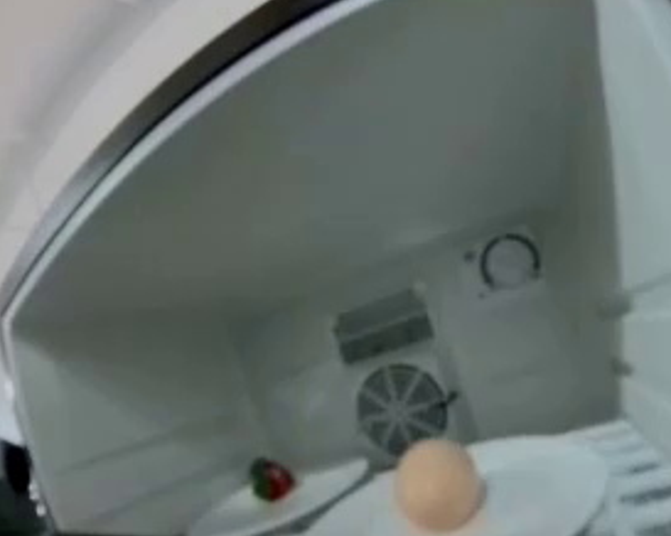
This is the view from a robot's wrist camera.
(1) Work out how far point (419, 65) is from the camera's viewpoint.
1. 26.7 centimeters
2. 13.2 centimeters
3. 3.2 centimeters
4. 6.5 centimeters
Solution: 2
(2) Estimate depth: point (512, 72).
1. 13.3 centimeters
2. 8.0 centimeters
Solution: 1
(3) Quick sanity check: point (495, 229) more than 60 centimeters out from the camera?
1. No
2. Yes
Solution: 1
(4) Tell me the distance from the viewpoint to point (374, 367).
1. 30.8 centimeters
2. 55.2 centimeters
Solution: 1
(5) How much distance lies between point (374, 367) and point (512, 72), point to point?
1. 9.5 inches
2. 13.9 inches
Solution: 1
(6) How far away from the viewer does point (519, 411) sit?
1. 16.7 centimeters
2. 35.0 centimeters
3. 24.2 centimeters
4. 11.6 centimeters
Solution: 3
